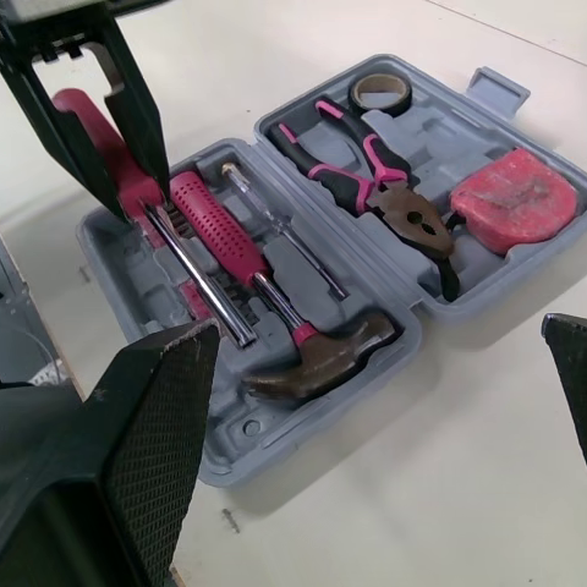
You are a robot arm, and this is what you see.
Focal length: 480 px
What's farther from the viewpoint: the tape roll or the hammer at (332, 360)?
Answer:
The tape roll.
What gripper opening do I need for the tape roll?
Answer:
Approximately 4.3 centimeters.
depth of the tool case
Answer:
Approximately 30.4 centimeters.
